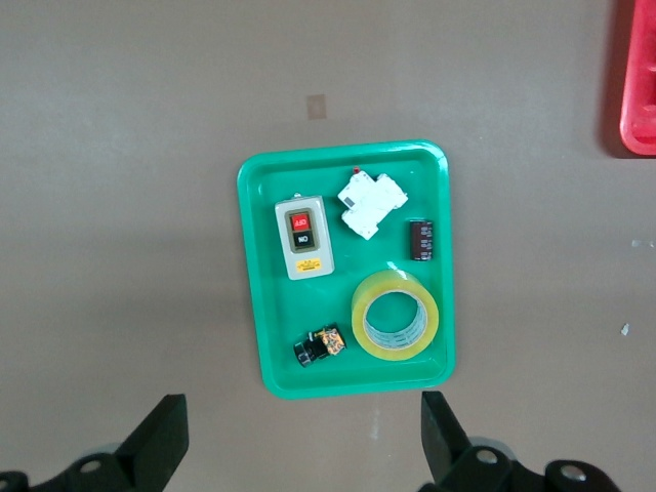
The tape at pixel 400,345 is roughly 109 mm across.
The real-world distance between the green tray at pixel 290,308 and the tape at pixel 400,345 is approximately 156 mm.
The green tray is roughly 261 mm across.
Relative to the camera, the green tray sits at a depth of 550 mm.
